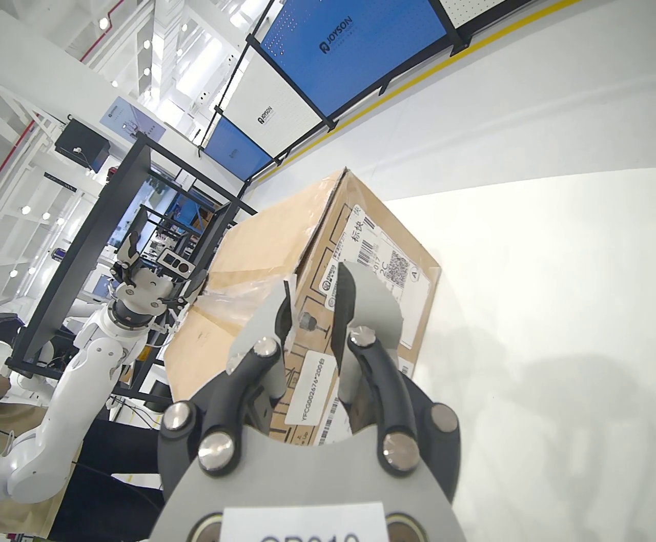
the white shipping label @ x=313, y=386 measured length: 5 cm.
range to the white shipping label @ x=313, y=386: 19 cm.
